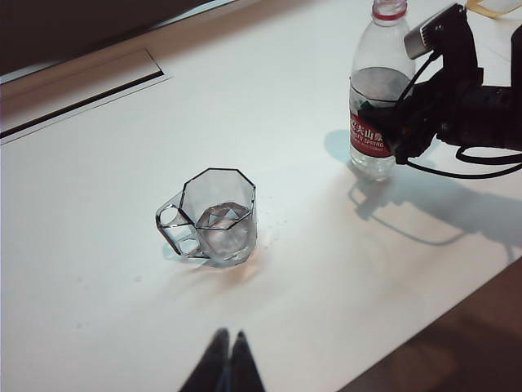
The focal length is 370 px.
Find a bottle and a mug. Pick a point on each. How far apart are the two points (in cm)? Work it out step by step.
Bottle: pixel (383, 69), depth: about 38.7 cm
Mug: pixel (227, 238), depth: about 39.0 cm
Difference in the image plane: about 24.1 cm
Depth difference = 39.0 - 38.7 = 0.3 cm
Total distance = sqrt(difference in the image plane^2 + depth difference^2) = sqrt(24.1^2 + 0.3^2) = 24.1 cm
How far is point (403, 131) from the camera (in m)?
0.380
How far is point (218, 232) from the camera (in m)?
0.372
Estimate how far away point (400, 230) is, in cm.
47.0
